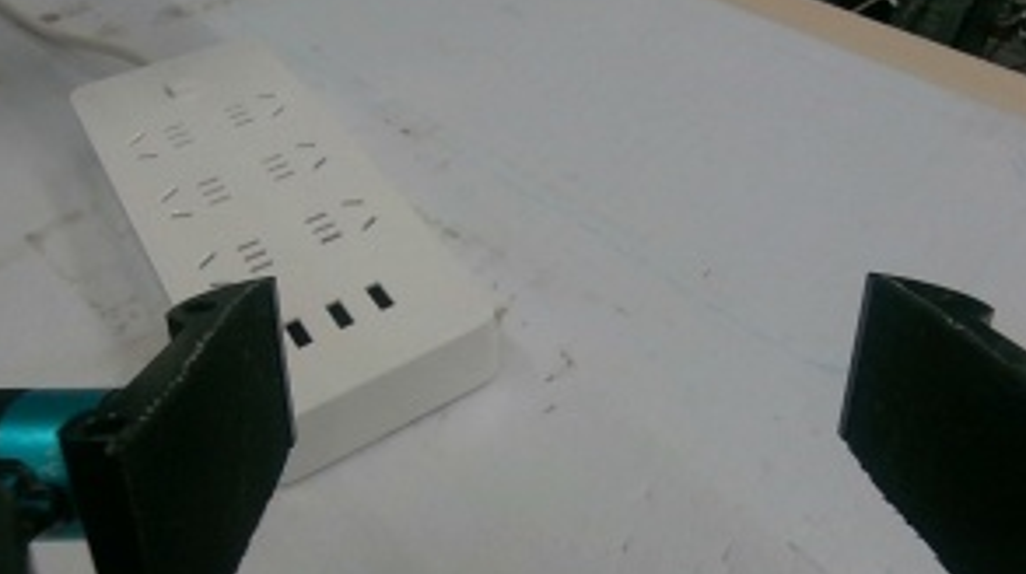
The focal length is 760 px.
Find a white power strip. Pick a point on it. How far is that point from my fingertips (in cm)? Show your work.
Where the fingertips would meet: at (566, 407), depth: about 11.2 cm
White power strip: at (257, 197), depth: about 27.4 cm
Forward = object depth - fingertip depth = 27.4 - 11.2 = 16.2 cm
Right of the fingertips: about -9.9 cm
Down from the fingertips: about -6.6 cm
Straight-line distance = sqrt(forward^2 + right^2 + down^2) = sqrt(16.2^2 + (-9.9)^2 + (-6.6)^2) = 20.1 cm
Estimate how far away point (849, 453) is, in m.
0.236
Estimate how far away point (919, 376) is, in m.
0.095
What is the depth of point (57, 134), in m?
0.353
